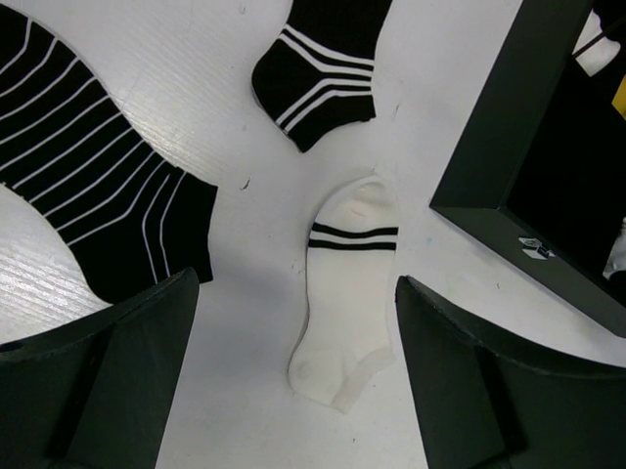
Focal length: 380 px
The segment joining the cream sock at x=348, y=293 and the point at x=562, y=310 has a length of 11.2 in.
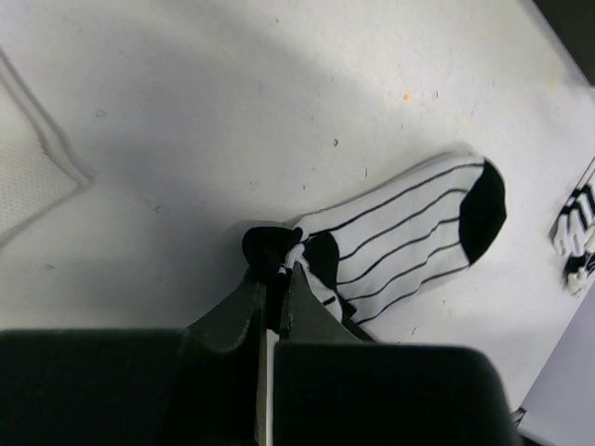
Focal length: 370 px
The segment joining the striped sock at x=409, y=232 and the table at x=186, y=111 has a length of 5.3 in.
